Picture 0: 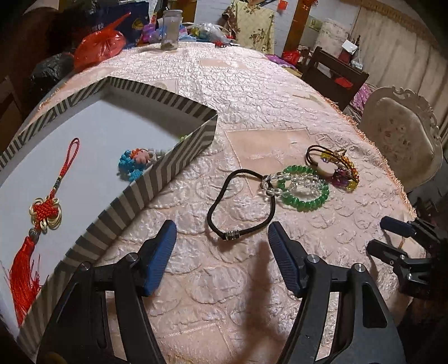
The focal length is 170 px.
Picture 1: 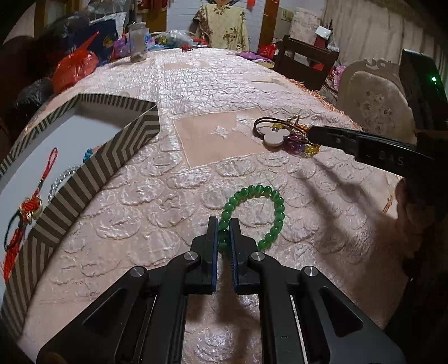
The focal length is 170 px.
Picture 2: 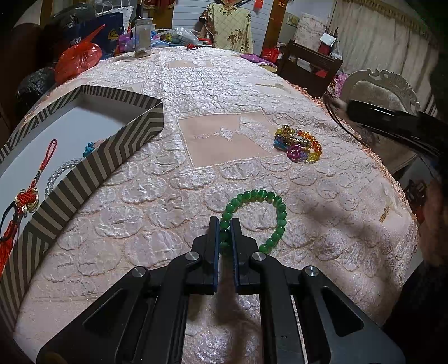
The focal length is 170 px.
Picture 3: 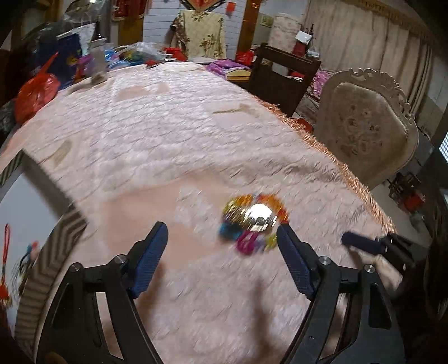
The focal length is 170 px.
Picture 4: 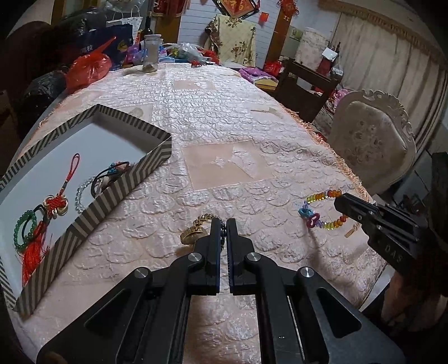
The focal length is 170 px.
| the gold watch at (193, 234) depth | 14.7 cm. |
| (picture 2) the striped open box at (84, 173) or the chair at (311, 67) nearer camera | The striped open box. |
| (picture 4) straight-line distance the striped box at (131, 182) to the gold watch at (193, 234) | 10.9 cm. |
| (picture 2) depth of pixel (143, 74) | 33.7 cm. |
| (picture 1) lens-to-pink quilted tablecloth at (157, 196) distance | 14.1 cm. |
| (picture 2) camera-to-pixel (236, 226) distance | 11.0 cm. |
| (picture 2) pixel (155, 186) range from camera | 14.3 cm. |
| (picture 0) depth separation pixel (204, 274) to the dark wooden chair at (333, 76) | 62.0 cm. |
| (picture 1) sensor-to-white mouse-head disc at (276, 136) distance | 19.7 cm. |
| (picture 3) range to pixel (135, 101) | 32.3 cm. |
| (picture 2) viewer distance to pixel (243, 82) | 35.3 cm. |
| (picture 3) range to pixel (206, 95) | 37.7 cm. |
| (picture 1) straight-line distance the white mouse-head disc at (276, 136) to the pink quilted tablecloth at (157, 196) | 15.0 cm. |
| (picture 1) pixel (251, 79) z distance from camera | 36.8 cm. |
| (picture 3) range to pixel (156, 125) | 26.4 cm. |
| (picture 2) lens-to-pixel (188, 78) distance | 32.7 cm. |
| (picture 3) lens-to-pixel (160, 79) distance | 44.4 cm. |
